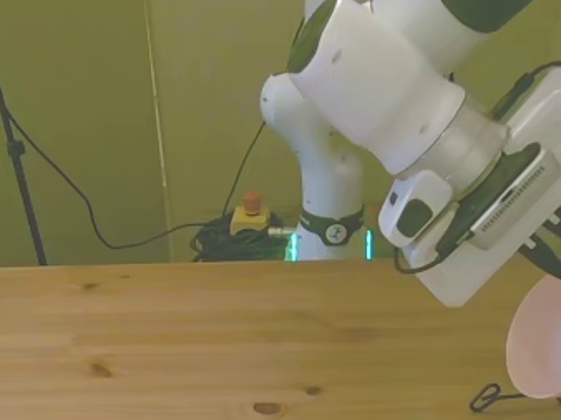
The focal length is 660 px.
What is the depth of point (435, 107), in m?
0.507
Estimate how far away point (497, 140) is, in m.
0.516
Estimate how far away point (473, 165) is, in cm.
51.3
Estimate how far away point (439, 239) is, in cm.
56.1
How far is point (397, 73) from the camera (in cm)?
49.6
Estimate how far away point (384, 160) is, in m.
0.541
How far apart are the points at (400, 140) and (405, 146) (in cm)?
0.7
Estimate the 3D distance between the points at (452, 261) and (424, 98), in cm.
14.3
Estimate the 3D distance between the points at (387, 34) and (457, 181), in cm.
12.6
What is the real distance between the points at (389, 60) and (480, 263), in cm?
19.0
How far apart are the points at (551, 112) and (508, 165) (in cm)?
5.0
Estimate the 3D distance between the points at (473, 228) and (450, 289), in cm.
5.6
